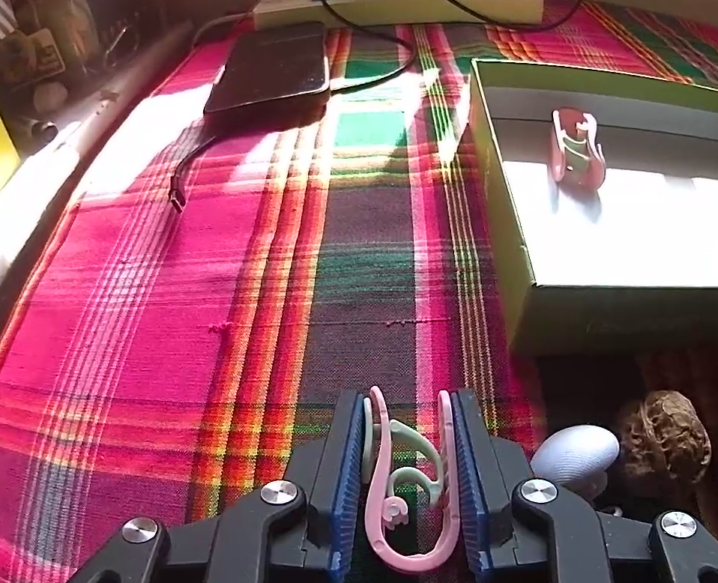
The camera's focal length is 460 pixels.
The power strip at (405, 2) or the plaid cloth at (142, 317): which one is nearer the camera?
The plaid cloth.

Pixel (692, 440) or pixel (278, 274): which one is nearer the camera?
Pixel (692, 440).

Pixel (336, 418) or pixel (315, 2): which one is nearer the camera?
Pixel (336, 418).

